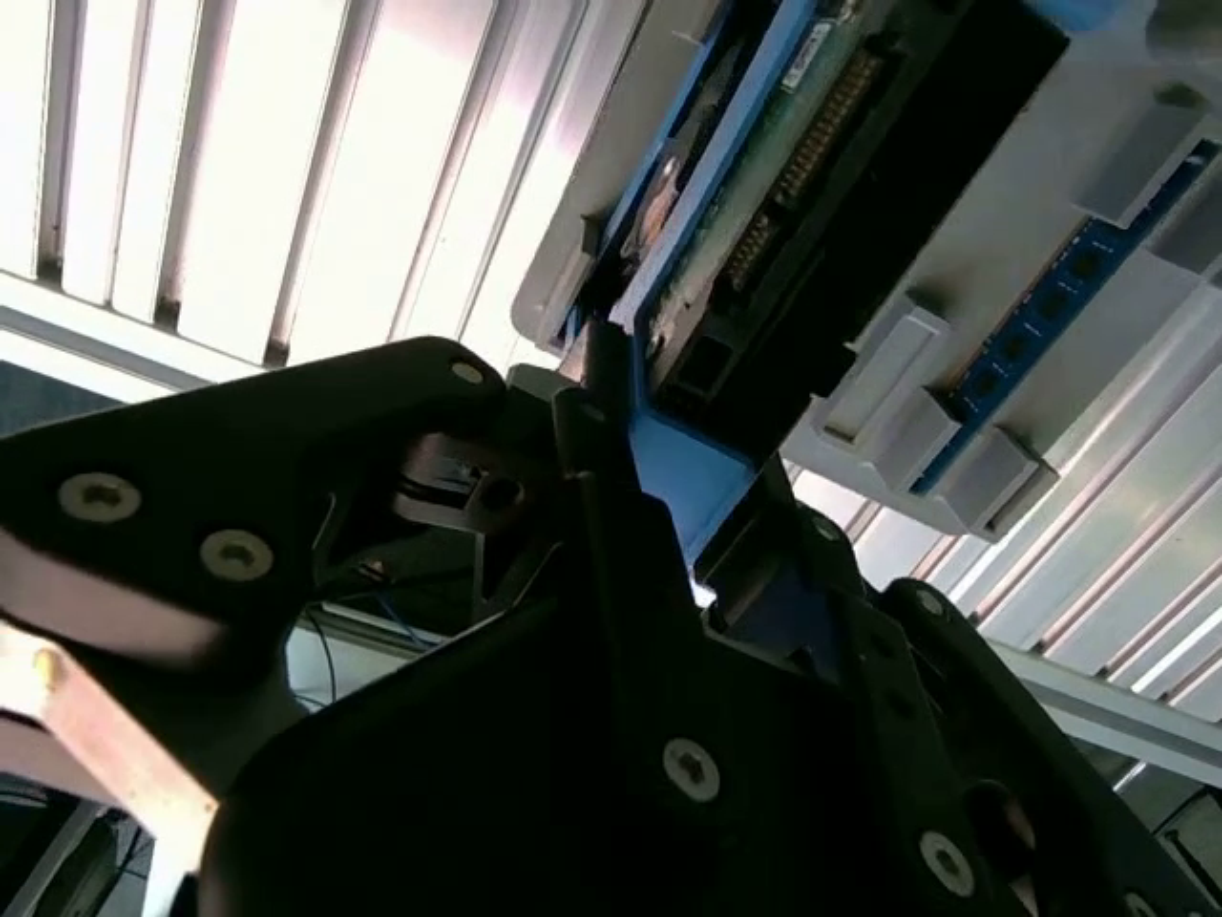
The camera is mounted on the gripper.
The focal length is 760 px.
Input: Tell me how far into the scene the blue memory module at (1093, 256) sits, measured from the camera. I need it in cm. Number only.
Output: 23.6
